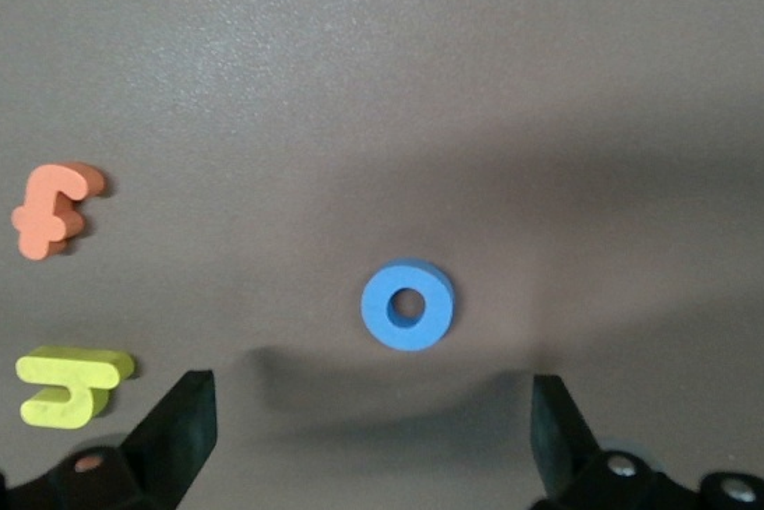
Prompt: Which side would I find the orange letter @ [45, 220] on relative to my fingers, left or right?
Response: I'd say left.

